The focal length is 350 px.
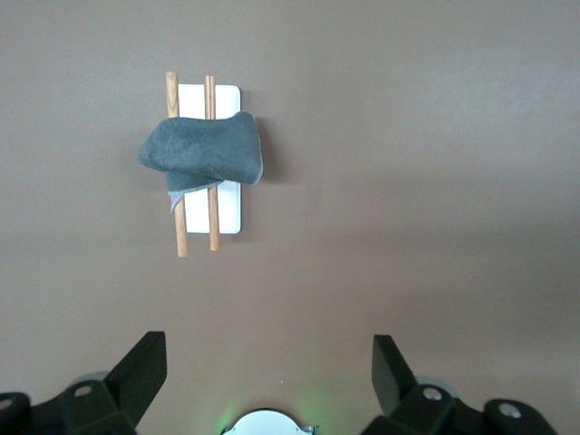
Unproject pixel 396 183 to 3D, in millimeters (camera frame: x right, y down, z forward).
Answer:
(174, -64, 589)

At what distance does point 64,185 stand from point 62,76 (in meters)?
0.17

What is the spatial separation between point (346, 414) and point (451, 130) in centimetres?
57.0

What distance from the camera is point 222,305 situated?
2.109ft

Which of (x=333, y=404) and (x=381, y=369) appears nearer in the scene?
(x=381, y=369)

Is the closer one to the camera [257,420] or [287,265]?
[287,265]

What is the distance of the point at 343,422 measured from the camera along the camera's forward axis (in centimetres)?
70.1

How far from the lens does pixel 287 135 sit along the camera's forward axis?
0.57 m

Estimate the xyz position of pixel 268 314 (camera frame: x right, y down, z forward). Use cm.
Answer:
(-4.4, 17.2, 64.6)

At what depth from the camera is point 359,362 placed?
66.8 cm

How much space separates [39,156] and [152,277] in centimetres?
27.5

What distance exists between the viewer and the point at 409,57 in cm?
54.4

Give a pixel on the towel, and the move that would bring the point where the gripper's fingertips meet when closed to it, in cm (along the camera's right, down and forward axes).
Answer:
(204,154), offset (-10.2, -14.7, 28.0)

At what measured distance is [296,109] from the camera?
0.56 metres

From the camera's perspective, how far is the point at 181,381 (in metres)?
0.68

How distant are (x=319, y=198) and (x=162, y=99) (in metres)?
0.30

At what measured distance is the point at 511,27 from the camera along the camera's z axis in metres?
0.53
